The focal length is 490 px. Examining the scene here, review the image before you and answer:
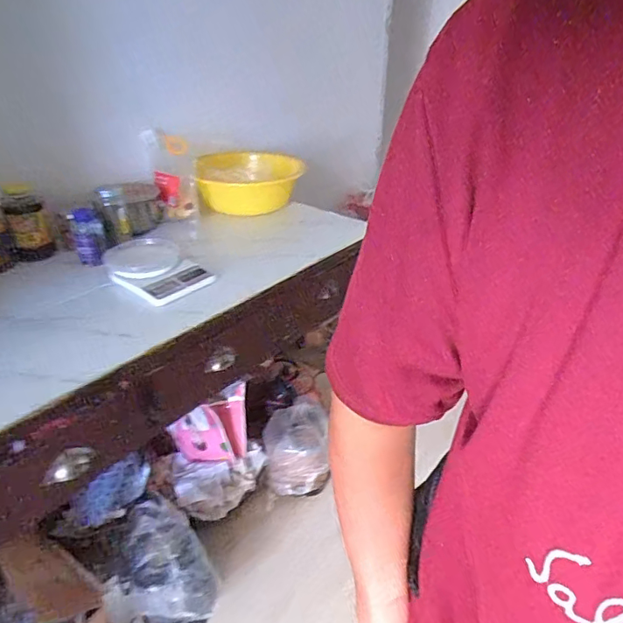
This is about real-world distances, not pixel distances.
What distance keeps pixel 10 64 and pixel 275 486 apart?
1.259 m

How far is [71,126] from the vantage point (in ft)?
3.603

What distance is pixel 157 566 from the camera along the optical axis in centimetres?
103.9

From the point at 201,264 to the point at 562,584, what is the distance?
3.296 feet

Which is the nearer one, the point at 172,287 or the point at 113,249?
the point at 172,287

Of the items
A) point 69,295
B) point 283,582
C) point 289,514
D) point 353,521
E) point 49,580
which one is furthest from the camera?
point 289,514

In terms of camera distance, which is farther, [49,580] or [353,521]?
[49,580]

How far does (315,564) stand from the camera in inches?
55.73

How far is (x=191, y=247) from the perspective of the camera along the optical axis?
1.230 meters

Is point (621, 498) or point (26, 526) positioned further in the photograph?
point (26, 526)

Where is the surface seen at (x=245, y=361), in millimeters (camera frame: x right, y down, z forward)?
(-143, 109, 1063)

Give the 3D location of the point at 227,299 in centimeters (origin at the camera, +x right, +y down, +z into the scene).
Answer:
(-19.0, -2.7, 111.6)

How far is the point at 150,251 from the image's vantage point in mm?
1144

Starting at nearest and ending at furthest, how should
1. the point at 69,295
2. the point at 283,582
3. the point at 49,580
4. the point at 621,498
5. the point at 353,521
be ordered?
1. the point at 621,498
2. the point at 353,521
3. the point at 69,295
4. the point at 49,580
5. the point at 283,582

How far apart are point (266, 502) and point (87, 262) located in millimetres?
884

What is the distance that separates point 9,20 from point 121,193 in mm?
506

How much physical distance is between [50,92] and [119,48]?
0.224 metres

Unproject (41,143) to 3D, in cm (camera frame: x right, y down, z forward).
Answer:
(-62.9, -39.3, 114.4)

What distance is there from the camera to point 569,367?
6.23 inches

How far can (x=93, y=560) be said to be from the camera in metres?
1.181

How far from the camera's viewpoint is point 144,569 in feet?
3.460

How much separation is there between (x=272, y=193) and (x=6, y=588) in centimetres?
111.4

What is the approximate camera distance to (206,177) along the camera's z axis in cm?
135.1
